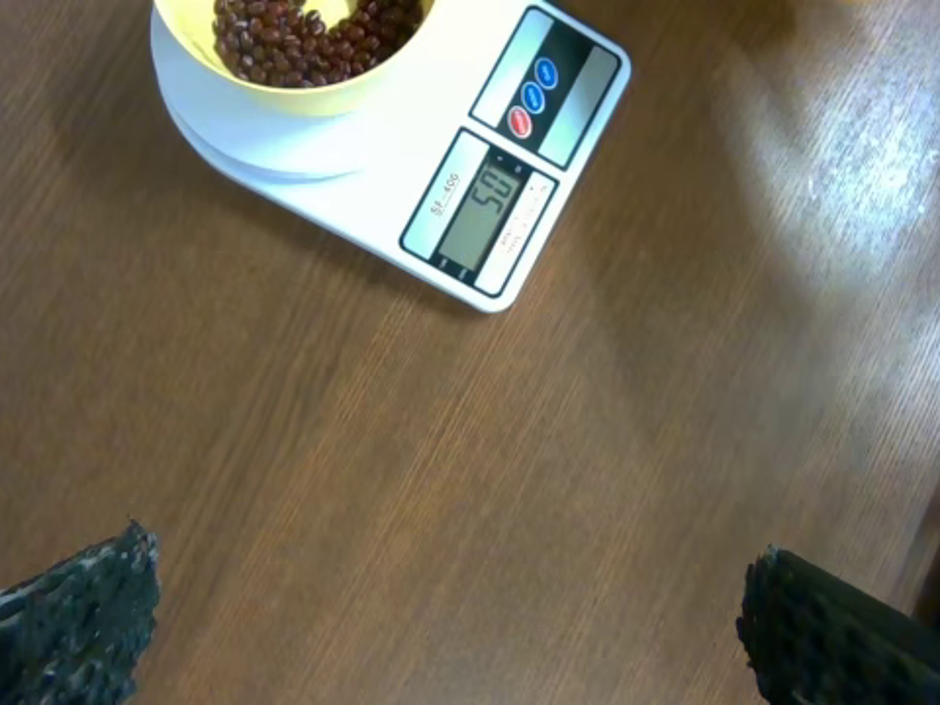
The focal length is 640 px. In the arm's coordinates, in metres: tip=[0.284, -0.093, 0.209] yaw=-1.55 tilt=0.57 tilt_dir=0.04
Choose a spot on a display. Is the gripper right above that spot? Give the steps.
Display: at (492, 194)
Spot straight below the gripper: (465, 474)
Error right in the image ~ 0.012 m
Error up in the image ~ 0.135 m
Image right, in the arm's axes = (cos(yaw), sin(yaw)) = (cos(-1.55), sin(-1.55)) = (0.021, -1.000)
Image up, in the arm's axes = (-sin(yaw), cos(yaw)) = (1.000, 0.021)
Move = error right * image right + error up * image up = 0.012 * (0.021, -1.000) + 0.135 * (1.000, 0.021) = (0.135, -0.009) m
Target = tip + move = (0.284, -0.093) + (0.135, -0.009) = (0.419, -0.102) m
Distance to move = sqrt(0.135**2 + (-0.009)**2) = 0.135 m
Lined up (within 0.02 m)? 0.135 >= 0.02, so no
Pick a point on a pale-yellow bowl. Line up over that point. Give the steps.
Pale-yellow bowl: at (328, 98)
Spot straight below the gripper: (465, 474)
Error right in the image ~ -0.058 m
Error up in the image ~ 0.157 m
Image right, in the arm's axes = (cos(yaw), sin(yaw)) = (cos(-1.55), sin(-1.55)) = (0.021, -1.000)
Image up, in the arm's axes = (-sin(yaw), cos(yaw)) = (1.000, 0.021)
Move = error right * image right + error up * image up = -0.058 * (0.021, -1.000) + 0.157 * (1.000, 0.021) = (0.156, 0.061) m
Target = tip + move = (0.284, -0.093) + (0.156, 0.061) = (0.440, -0.032) m
Distance to move = sqrt(0.156**2 + 0.061**2) = 0.168 m
Lined up to begin with (within 0.02 m)? 0.168 >= 0.02, so no
